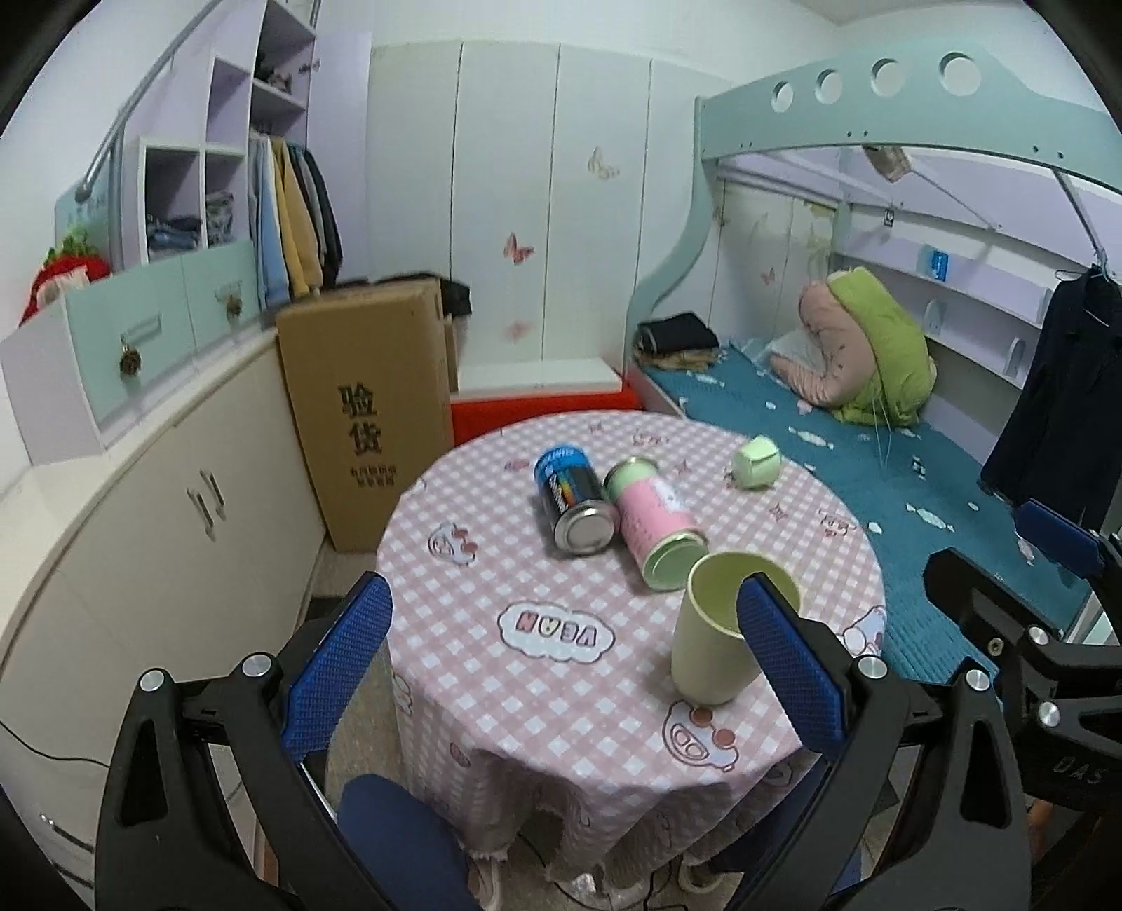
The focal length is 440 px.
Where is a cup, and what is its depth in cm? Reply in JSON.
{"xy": [714, 666], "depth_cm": 23.8}
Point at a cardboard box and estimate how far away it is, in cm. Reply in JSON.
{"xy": [364, 355], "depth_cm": 104.4}
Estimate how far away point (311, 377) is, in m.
1.041
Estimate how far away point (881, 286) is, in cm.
131.4
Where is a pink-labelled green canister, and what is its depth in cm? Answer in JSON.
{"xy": [664, 539], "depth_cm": 35.6}
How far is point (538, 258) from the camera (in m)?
1.675
